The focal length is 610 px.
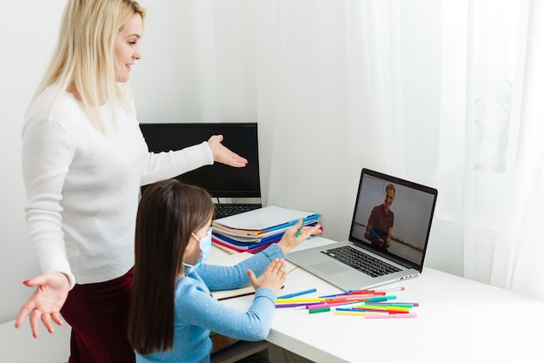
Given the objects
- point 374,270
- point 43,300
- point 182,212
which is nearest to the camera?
point 43,300

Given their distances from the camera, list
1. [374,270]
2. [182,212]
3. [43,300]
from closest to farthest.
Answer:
[43,300]
[182,212]
[374,270]

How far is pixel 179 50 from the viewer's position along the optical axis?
7.87ft

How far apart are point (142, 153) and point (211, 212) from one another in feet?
0.82

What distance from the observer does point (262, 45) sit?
212 cm

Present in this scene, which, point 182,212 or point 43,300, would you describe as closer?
point 43,300

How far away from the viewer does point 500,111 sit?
4.95ft

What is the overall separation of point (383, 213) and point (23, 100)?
1.24 m

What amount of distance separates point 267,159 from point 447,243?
0.77 m

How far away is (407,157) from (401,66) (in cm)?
26

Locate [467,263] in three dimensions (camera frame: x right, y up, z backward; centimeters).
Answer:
(52, -22, -161)

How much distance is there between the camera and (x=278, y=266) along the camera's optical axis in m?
1.54

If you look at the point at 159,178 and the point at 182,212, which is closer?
the point at 182,212

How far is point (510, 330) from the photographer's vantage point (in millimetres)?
1300

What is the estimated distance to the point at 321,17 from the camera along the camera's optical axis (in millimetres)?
1882

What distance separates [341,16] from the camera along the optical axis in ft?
6.01

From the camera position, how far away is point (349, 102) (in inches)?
73.6

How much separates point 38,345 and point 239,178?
2.90 ft

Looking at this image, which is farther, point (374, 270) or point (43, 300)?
point (374, 270)

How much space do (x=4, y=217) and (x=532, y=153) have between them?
5.37 feet

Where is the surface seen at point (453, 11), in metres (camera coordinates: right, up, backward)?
(0.47, 0.44, -1.56)

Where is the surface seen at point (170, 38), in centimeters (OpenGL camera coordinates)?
(-40, 56, -237)

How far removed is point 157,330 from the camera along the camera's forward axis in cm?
131
